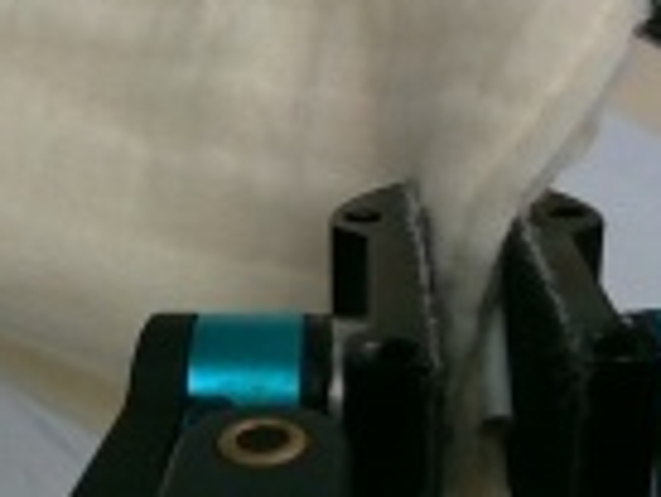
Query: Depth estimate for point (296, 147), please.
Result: 13 cm
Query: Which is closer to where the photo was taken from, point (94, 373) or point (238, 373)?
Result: point (238, 373)
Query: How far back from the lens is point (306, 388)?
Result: 8 cm
